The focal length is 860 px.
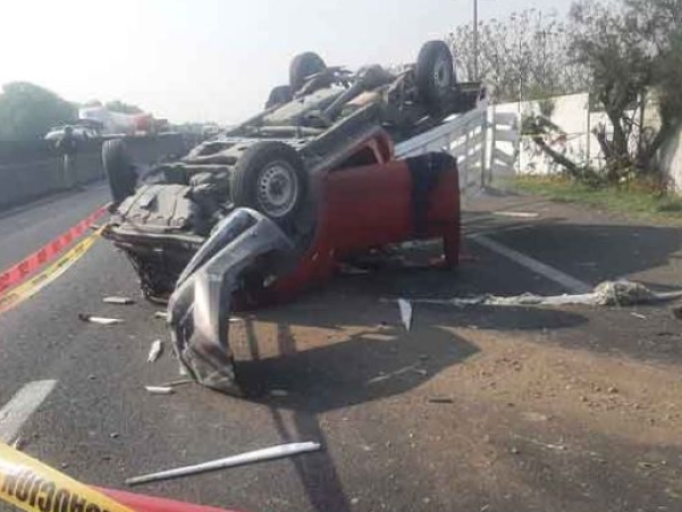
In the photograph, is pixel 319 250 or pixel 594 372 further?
pixel 319 250

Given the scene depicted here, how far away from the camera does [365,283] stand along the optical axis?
29.4ft

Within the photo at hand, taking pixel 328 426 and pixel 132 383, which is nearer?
pixel 328 426

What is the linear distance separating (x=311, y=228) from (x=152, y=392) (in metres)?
2.90

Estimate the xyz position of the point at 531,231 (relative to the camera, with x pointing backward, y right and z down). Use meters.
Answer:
(-12.71, 2.81, -0.37)

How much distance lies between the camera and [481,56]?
1388 inches

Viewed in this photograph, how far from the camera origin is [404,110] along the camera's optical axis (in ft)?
36.3

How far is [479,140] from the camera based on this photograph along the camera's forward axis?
47.5 feet

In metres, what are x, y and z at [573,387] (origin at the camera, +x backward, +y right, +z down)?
(-5.24, 1.42, 0.80)

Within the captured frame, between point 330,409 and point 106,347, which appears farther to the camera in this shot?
point 106,347

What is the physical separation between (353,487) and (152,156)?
32815 millimetres

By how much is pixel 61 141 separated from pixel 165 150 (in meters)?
9.85

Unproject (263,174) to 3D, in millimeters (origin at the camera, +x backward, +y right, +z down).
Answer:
(-7524, -672, -711)

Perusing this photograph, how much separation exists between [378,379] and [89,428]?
5.97 ft

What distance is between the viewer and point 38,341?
697 centimetres

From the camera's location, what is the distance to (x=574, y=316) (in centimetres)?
706

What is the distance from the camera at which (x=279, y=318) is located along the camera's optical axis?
740 cm

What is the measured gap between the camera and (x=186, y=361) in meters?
5.60

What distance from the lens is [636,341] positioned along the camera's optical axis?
6.25m

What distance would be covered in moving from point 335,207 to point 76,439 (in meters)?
4.16

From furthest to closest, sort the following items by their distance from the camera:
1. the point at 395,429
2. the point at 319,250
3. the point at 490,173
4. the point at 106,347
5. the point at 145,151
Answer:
1. the point at 145,151
2. the point at 490,173
3. the point at 319,250
4. the point at 106,347
5. the point at 395,429

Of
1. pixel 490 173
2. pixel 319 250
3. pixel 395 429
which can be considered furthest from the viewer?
pixel 490 173

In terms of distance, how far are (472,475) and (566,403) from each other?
116 cm
